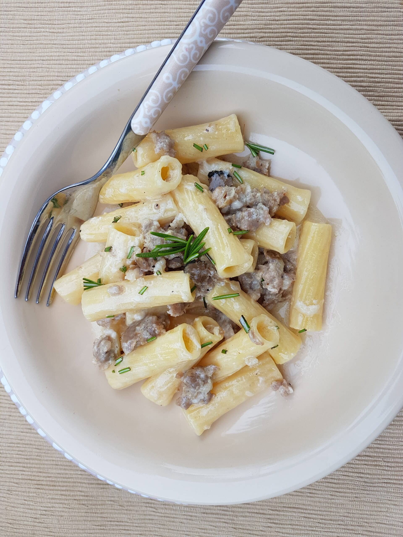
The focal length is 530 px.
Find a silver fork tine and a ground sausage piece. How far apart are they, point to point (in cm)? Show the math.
Silver fork tine: pixel (29, 247), depth ≈ 25.6 cm
Ground sausage piece: pixel (143, 331), depth ≈ 25.6 cm
Gap across the image ≈ 6.9 cm
Depth gap = 25.6 - 25.6 = 0.0 cm
Total distance = sqrt(gap across the image^2 + depth gap^2) = sqrt(6.9^2 + 0.0^2) = 6.9 cm
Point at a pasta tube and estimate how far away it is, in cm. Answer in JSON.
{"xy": [260, 183], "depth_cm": 25.7}
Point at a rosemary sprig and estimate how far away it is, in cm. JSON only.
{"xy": [179, 247], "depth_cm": 24.7}
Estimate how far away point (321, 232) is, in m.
0.25
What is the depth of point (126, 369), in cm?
25.7
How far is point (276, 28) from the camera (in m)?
0.28
